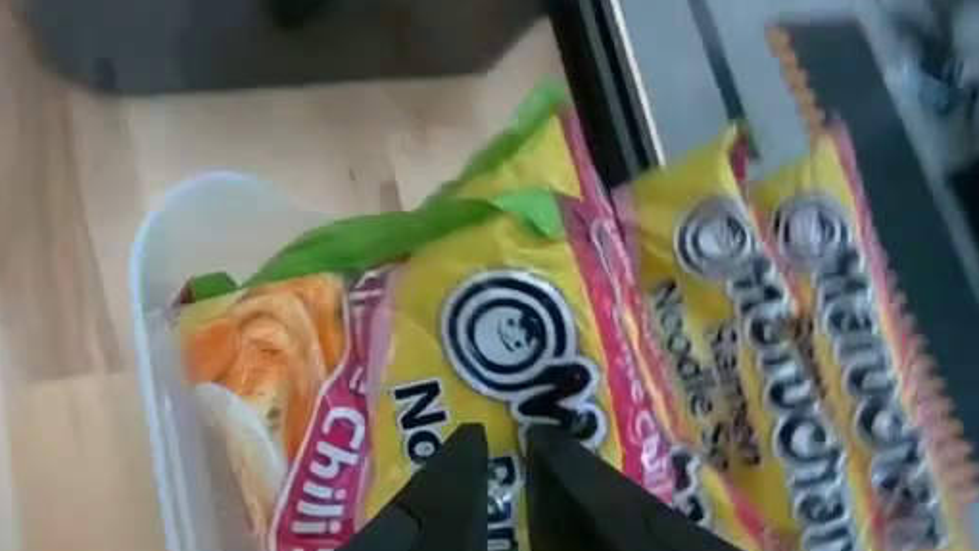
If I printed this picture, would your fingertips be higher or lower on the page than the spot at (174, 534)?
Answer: higher
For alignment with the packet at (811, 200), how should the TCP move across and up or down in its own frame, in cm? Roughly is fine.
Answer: right by 9 cm; up by 3 cm
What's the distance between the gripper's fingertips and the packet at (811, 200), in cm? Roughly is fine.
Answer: 12 cm
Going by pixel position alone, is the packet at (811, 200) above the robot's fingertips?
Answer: yes
